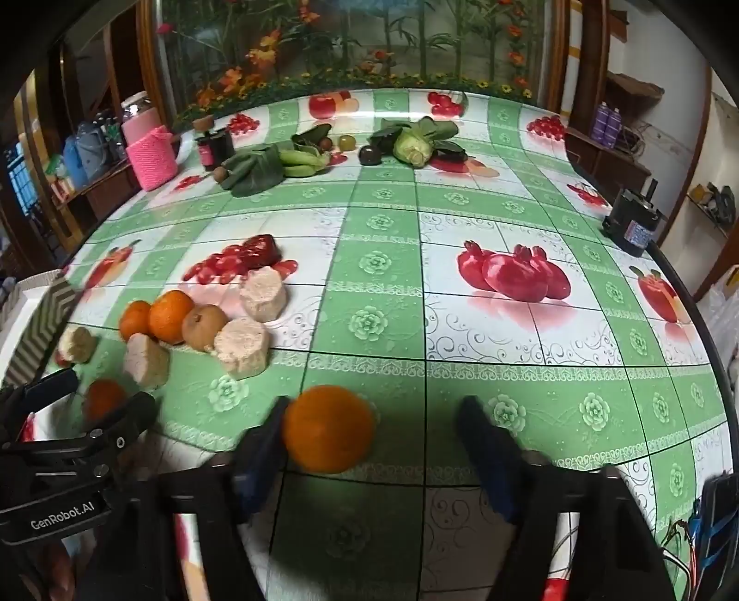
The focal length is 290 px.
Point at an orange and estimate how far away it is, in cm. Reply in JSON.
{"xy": [327, 424], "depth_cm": 9.0}
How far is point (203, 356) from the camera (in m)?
0.14
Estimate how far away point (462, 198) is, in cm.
24.2
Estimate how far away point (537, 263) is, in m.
0.18
